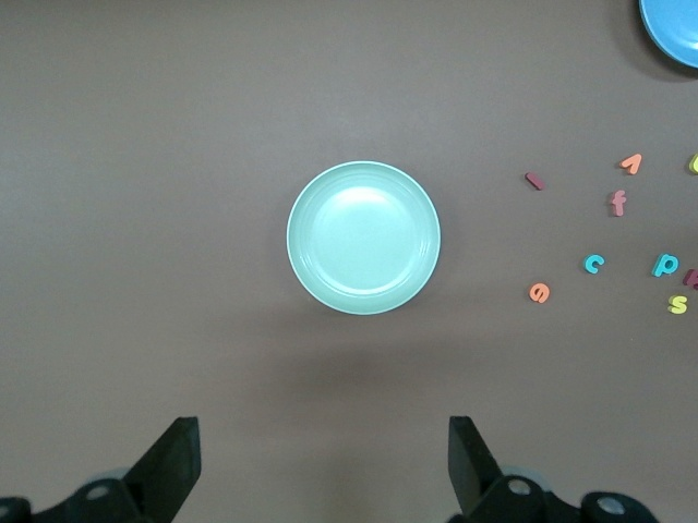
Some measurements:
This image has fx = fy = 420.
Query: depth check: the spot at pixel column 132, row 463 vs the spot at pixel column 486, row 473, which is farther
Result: The spot at pixel column 132, row 463.
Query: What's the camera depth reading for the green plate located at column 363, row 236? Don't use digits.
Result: Five hundred sixty-one millimetres.
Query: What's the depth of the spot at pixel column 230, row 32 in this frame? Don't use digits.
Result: Five hundred thirty-three millimetres.
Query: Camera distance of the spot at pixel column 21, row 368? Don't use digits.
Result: Six hundred five millimetres.
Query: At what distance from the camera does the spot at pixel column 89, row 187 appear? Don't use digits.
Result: Five hundred sixty-six millimetres.
